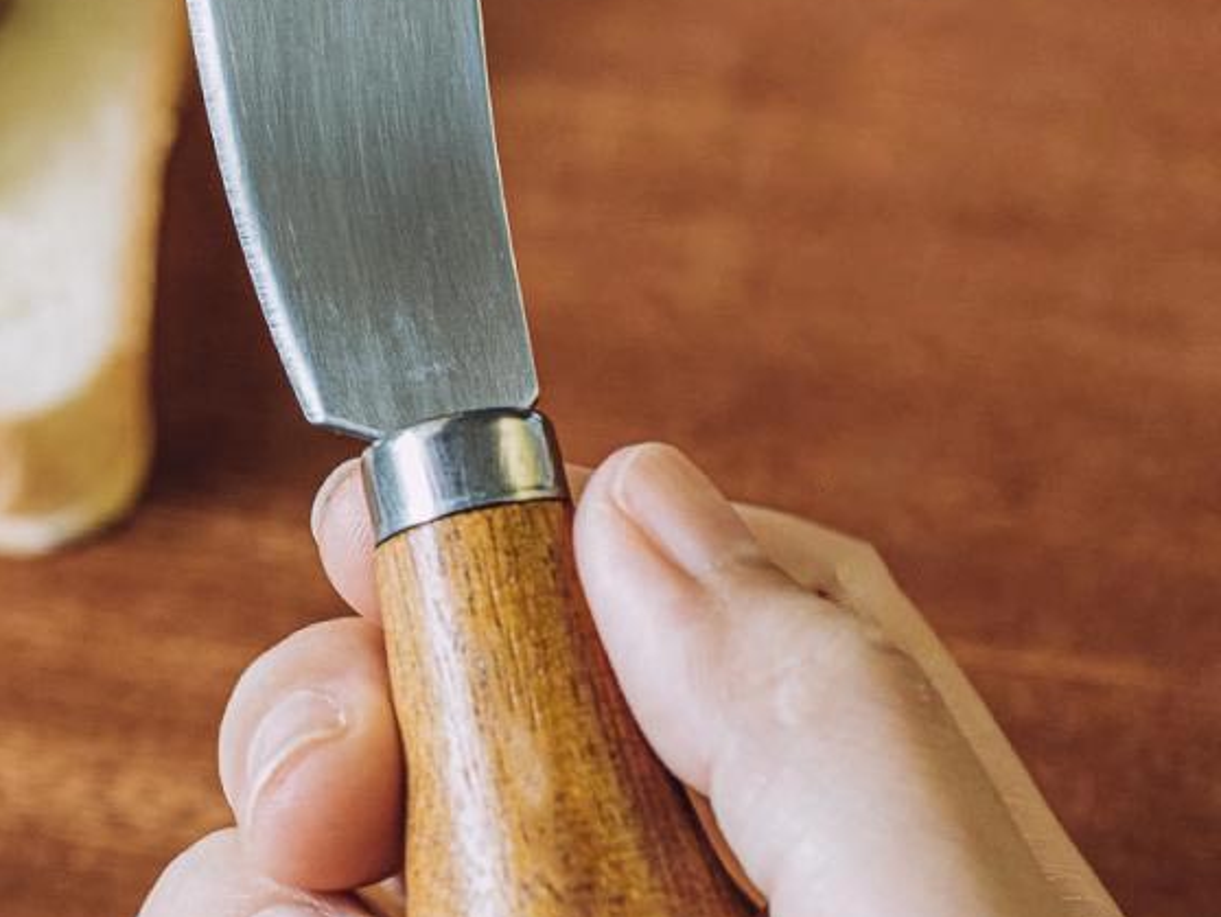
In this photo, of the point at (36,392) and the metal ferrule, the one closer to the camera is the metal ferrule.
Between the stainless steel blade seen at (344,18) and the metal ferrule seen at (460,467), the distance is 3 centimeters.
Seen from the camera, the stainless steel blade lies at a depth of 21 centimeters.
The range from the camera to the point at (200,887) is 24 centimeters.
From the lens, the point at (904,865) is about 20 centimeters away.
